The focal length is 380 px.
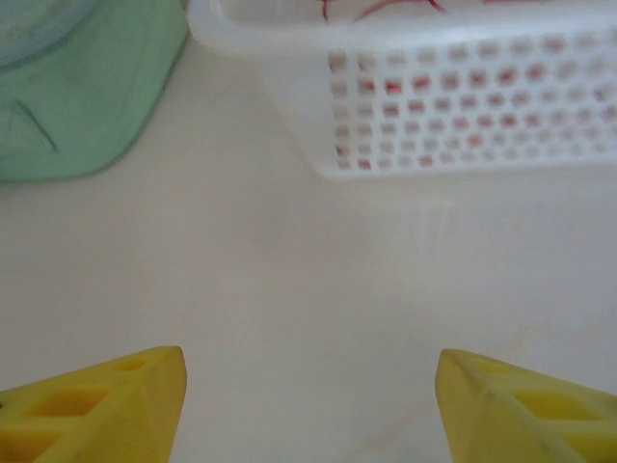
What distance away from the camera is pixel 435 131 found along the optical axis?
16.8cm

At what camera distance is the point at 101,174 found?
0.817 feet

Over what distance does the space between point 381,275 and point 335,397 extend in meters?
0.059

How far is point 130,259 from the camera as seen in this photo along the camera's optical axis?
204 mm

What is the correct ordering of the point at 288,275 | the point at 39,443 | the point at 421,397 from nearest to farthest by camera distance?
the point at 39,443
the point at 421,397
the point at 288,275

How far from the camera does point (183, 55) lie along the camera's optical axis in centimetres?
33.2

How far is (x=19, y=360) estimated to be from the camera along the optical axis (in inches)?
6.94

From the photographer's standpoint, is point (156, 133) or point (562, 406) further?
point (156, 133)

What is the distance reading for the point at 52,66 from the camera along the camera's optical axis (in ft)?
0.650

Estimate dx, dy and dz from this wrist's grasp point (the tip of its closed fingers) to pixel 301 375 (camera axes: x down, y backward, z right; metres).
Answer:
(0.026, -0.062, -0.004)

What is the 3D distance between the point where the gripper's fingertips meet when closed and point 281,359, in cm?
7.2

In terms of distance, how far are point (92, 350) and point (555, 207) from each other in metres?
0.235

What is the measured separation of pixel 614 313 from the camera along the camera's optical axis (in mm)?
155

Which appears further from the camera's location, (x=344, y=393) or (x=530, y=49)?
(x=344, y=393)

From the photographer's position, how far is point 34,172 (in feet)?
0.784

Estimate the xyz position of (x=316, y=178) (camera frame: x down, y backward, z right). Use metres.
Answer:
(-0.031, -0.222, 0.006)

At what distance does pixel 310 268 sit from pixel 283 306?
0.076 feet

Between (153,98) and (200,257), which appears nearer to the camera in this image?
(200,257)

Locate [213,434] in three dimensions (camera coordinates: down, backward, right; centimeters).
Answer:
(7.9, -14.7, -3.6)

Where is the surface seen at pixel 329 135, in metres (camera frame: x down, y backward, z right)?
(-0.044, -0.173, 0.010)

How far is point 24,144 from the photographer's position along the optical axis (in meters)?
0.222

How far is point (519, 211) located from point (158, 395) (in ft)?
0.600

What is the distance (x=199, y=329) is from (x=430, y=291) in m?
0.107

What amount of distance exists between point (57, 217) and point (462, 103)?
233 millimetres

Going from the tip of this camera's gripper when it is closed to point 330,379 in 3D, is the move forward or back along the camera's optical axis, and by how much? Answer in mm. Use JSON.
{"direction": "forward", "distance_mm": 60}

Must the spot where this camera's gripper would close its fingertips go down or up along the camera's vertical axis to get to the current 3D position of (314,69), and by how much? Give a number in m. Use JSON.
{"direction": "up", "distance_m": 0.089}

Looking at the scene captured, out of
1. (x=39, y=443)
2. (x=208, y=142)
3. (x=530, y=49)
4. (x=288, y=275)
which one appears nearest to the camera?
(x=39, y=443)
